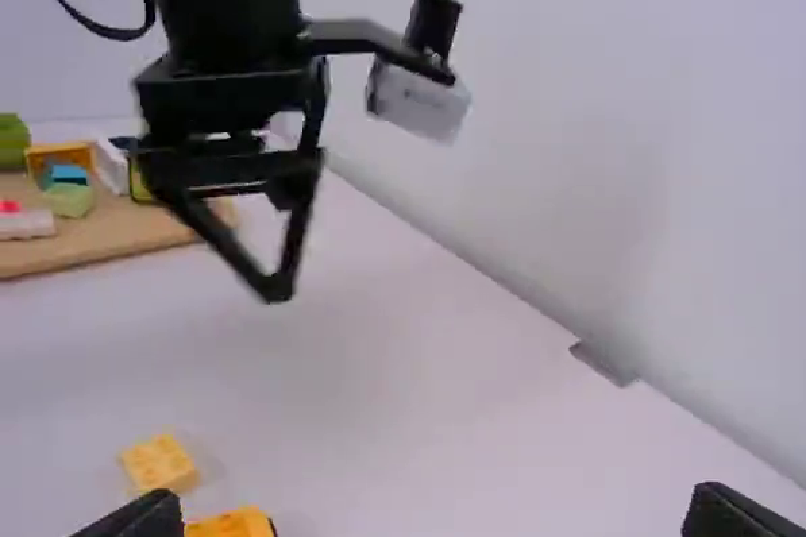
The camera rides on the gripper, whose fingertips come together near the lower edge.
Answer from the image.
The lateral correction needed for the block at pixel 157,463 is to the left.
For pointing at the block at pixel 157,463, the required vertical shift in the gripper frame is down.
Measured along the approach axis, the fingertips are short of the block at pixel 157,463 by 174 millimetres.
